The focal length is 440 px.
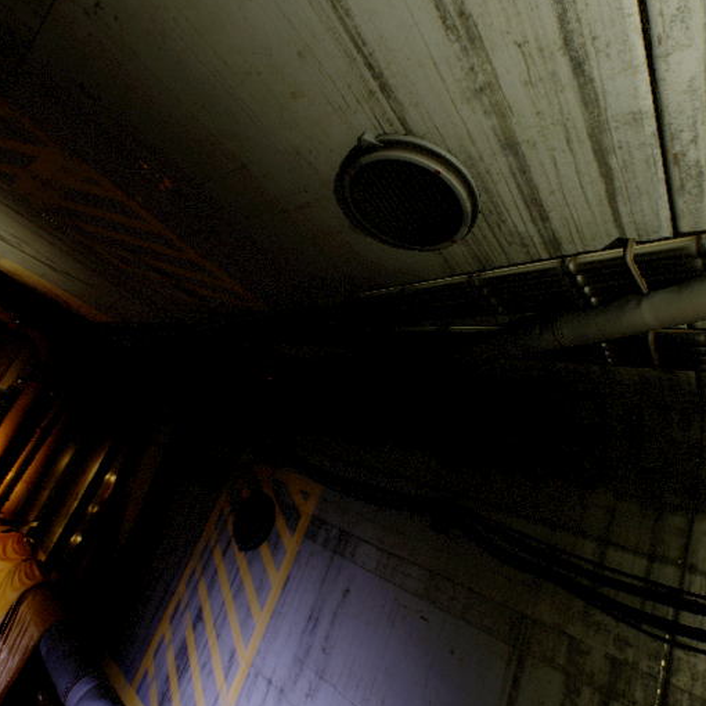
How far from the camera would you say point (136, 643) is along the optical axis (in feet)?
21.7

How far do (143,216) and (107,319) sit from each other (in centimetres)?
630

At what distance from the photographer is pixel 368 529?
529 cm

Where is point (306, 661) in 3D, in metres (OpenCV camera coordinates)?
(-0.53, 3.51, 4.90)

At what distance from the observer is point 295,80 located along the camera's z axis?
2.24 meters

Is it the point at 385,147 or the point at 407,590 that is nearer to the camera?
the point at 385,147

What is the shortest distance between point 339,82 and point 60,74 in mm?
2015

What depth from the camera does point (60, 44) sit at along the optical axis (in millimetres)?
2624

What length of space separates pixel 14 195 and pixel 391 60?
5.17 meters

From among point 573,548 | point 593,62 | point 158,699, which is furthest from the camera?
point 158,699

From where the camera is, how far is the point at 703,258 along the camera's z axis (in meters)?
2.12

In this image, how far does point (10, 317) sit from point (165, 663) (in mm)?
7696

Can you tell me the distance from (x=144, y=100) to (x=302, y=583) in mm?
5246

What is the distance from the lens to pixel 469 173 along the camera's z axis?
7.69 feet

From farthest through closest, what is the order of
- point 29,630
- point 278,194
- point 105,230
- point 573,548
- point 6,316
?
1. point 6,316
2. point 29,630
3. point 105,230
4. point 573,548
5. point 278,194

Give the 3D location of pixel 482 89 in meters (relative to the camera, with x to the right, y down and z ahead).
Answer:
(0.54, -1.11, 1.93)

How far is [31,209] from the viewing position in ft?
17.3

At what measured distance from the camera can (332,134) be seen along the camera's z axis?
246 centimetres

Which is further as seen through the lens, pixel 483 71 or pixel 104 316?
pixel 104 316

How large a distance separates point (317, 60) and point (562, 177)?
4.17 ft

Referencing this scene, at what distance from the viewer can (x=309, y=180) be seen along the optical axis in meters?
2.87

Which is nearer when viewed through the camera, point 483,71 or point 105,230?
point 483,71

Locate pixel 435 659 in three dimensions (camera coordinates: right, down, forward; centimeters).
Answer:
(78, 295, 417)
